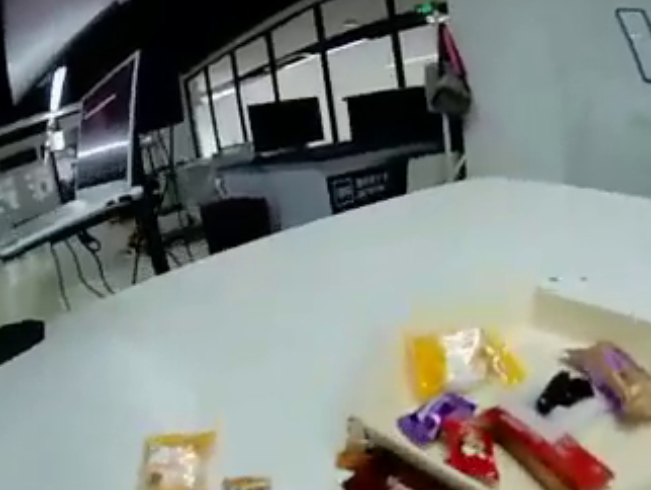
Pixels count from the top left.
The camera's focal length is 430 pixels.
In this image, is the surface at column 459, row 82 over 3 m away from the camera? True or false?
false
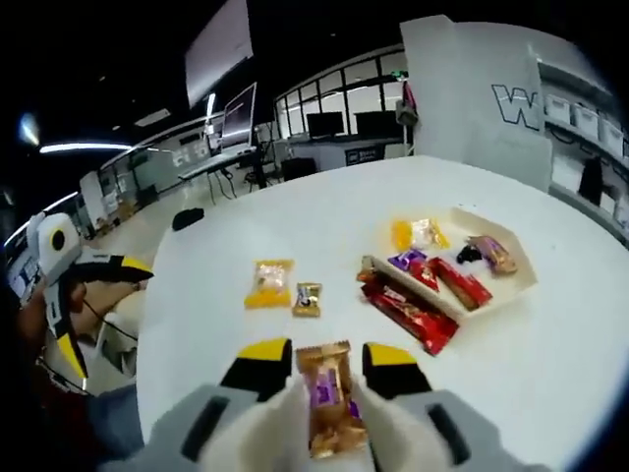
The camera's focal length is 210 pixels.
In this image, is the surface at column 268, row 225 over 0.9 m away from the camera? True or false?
false
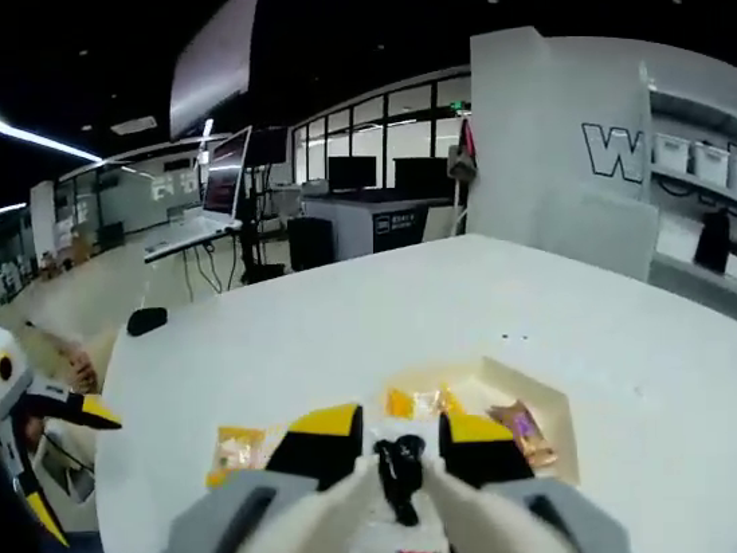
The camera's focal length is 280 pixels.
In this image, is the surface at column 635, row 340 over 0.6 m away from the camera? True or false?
false
